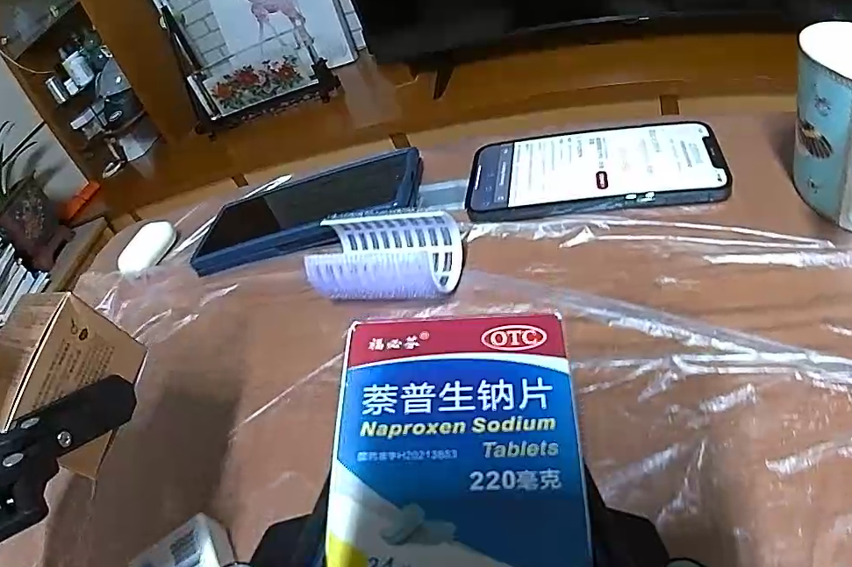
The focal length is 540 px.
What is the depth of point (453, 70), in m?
1.177
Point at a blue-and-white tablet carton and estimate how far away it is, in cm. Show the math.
Position in the image: (460, 561)
Opposite edges: (327, 517), (586, 507)
Span in the image = √((586 - 327)² + (517 - 507)²) = 259 px
Actual span ≈ 4.4 cm
Distance from the camera = focal length × actual span / span in the image = 540 × 4.4 / 259 = 9.2 cm
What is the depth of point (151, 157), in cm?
157.6
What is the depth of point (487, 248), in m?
0.274
